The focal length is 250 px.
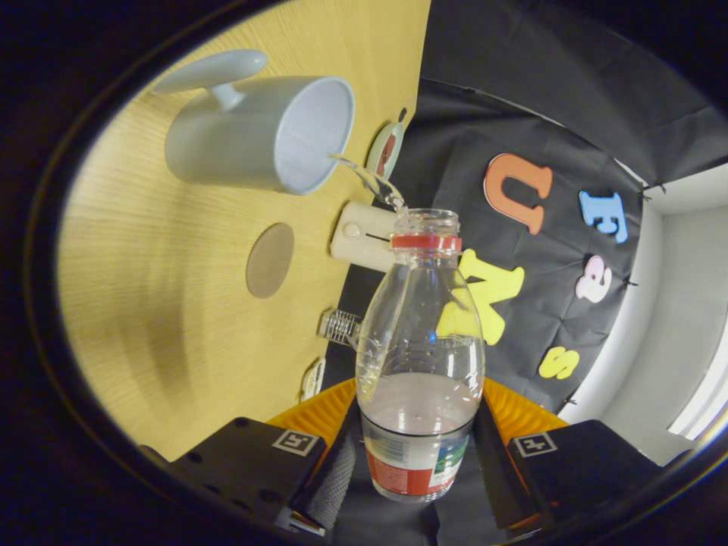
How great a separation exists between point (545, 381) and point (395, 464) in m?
1.25

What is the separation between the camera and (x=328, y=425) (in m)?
0.09

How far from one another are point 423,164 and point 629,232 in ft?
3.83

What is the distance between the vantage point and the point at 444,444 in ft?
0.27

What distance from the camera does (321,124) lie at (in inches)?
4.62

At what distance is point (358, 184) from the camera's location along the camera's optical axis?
0.53 m

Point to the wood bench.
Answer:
[154, 318]

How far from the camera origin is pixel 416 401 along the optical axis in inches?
3.32

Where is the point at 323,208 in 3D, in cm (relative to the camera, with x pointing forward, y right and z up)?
(41.2, -7.3, 12.6)

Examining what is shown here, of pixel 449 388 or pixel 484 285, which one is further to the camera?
pixel 484 285

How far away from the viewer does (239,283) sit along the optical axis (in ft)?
0.84

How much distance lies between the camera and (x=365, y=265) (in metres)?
0.50

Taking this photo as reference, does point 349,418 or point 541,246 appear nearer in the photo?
point 349,418

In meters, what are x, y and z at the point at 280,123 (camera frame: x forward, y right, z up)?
(0.083, -0.040, 0.071)

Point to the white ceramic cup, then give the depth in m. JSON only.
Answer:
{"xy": [261, 133], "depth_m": 0.085}

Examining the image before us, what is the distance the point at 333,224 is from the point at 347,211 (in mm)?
39

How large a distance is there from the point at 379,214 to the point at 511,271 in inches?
24.18

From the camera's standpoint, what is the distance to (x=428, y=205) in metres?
0.77

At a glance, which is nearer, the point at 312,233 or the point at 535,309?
the point at 312,233
